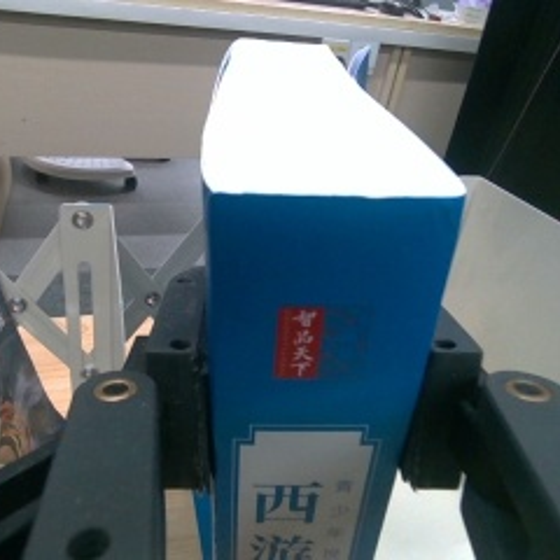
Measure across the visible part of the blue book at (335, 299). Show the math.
Physical span ≈ 3.1 cm
Edge pixels: (208, 299), (442, 299)
Apparent span = 442 - 208 = 234 px
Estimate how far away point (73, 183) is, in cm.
197.4
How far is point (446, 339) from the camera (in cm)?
7.8
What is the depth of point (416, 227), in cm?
6.1
